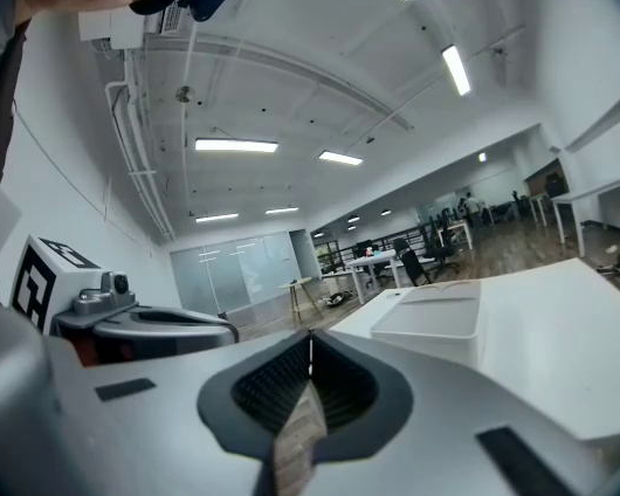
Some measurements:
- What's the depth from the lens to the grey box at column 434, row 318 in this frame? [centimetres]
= 26.4
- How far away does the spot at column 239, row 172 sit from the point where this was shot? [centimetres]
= 425.0
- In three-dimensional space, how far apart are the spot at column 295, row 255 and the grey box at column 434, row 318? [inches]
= 222.4
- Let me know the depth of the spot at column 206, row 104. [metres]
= 2.028
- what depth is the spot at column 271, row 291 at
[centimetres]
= 573.8
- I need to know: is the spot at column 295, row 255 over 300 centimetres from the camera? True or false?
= true
